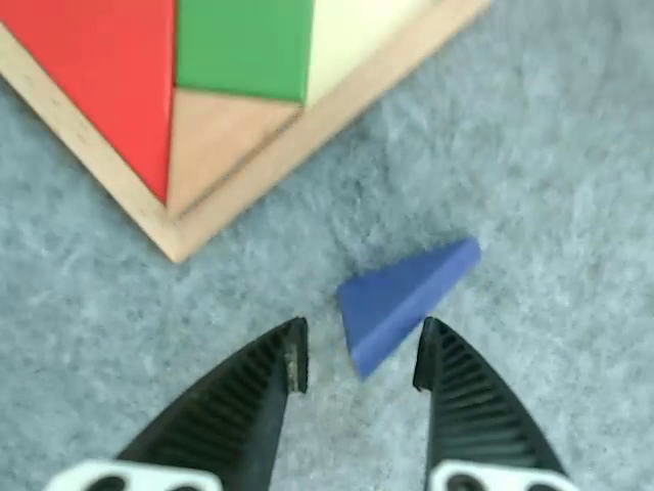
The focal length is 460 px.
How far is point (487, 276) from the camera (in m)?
0.15
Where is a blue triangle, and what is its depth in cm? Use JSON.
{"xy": [384, 302], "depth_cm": 13.1}
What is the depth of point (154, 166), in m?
0.13
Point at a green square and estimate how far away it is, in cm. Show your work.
Pixel: (239, 46)
Opposite edges: (177, 48), (309, 51)
Apparent span = √((309 - 177)² + (51 - 48)²) = 132 px
Real span ≈ 3.5 cm
Distance from the camera = focal length × real span / apparent span = 460 × 3.5 / 132 = 12.2 cm
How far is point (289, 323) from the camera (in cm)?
11.8
